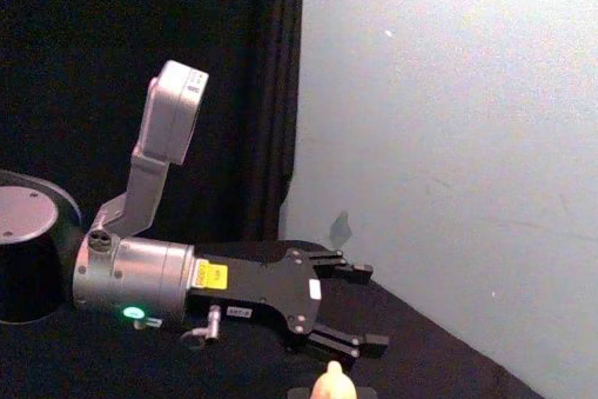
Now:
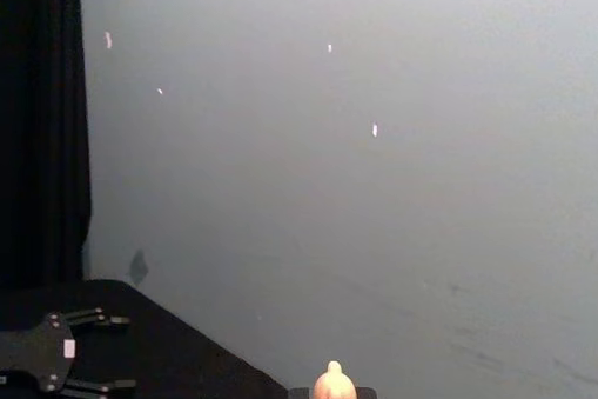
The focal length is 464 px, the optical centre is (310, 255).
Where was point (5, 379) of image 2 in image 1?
[250, 313]
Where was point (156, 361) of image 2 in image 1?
[367, 328]
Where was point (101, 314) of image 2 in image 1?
[342, 258]
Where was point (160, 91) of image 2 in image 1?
[388, 33]
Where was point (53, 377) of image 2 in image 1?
[301, 318]
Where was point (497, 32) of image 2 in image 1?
out of view
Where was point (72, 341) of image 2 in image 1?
[317, 282]
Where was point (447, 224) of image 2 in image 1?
out of view
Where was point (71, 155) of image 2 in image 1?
[280, 113]
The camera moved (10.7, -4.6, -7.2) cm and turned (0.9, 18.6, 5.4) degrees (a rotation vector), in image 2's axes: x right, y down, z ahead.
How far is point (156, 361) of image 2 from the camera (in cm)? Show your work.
Match in image 1: (367, 328)
Lens distortion: small
Corrected for the turn = (367, 328) rotated by (-0.9, -18.6, -5.4) degrees = (222, 338)
Shift in x = 222 − 156 = 66 px
Pixels from centre = 222 − 310 = -88 px
Depth = (focal length × move right − pixels from centre × move ahead) / shift = (464 × 10.7 − (-88) × (-7.2)) / 66 = (4964.8 − 633.6) / 66 = 4331.2 / 66 = 65.6 cm
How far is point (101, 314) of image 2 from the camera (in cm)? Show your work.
Match in image 1: (342, 258)
Lens distortion: small
Corrected for the turn = (342, 258) rotated by (-0.9, -18.6, -5.4) degrees = (189, 270)
Shift in x = 189 − 101 = 88 px
Pixels from centre = 189 − 310 = -121 px
Depth = (focal length × move right − pixels from centre × move ahead) / shift = (464 × 10.7 − (-121) × (-7.2)) / 88 = (4964.8 − 871.2) / 88 = 4093.6 / 88 = 46.5 cm
